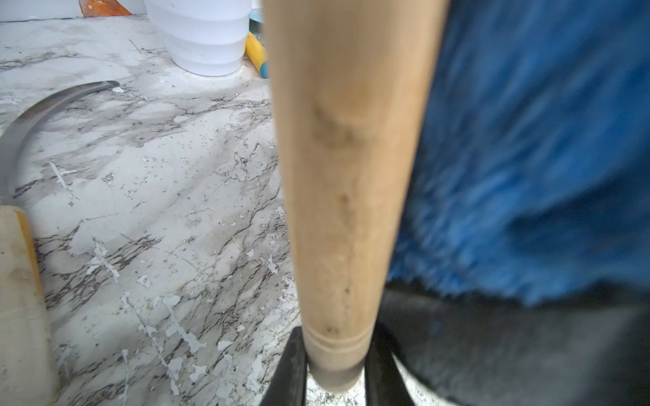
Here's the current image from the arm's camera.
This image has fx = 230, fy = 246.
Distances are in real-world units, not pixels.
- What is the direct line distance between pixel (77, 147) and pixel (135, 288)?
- approx. 14.4cm
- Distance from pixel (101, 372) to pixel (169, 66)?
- approx. 31.0cm
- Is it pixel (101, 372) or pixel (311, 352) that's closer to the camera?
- pixel (311, 352)
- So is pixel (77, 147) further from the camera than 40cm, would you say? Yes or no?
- no
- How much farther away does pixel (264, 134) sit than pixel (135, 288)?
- approx. 10.9cm
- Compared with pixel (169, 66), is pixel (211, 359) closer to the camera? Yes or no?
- yes
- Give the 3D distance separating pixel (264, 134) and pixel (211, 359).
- approx. 21.4cm
